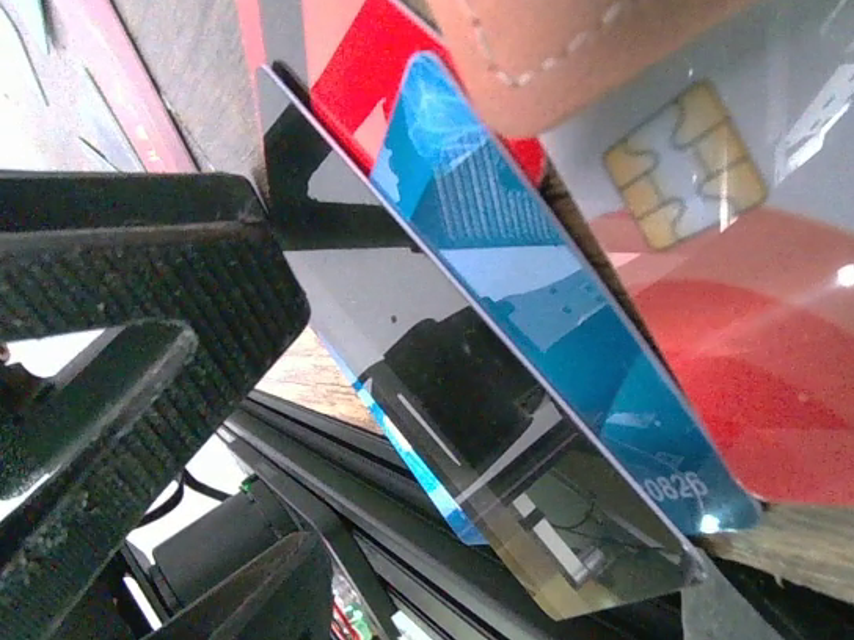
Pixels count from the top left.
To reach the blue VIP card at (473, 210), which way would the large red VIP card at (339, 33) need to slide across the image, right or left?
Right.

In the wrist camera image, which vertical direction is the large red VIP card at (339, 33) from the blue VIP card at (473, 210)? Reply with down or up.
Up.

